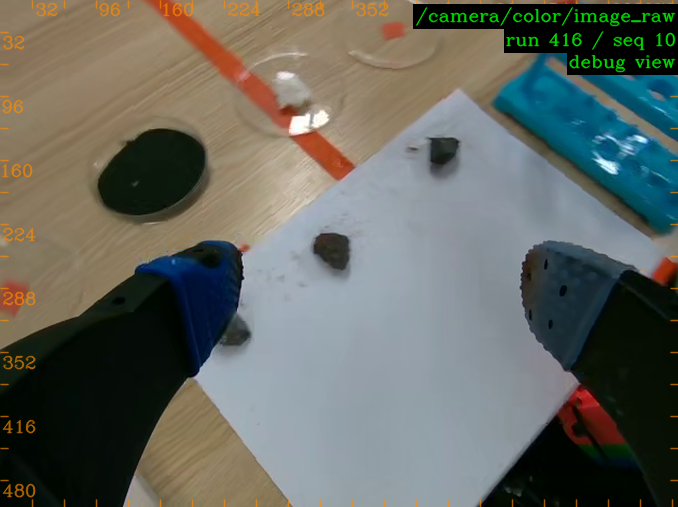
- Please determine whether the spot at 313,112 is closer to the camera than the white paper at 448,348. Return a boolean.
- false
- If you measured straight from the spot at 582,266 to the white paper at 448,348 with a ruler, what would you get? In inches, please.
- 7.4in
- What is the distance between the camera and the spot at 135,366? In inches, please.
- 3.2in
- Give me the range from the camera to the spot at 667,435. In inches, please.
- 3.0in
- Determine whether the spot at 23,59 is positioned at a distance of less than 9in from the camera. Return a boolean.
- false
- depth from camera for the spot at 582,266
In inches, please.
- 3.7in
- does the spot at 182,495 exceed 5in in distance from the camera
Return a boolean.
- true
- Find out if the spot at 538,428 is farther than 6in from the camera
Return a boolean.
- true
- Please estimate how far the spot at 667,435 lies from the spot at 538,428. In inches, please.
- 7.9in
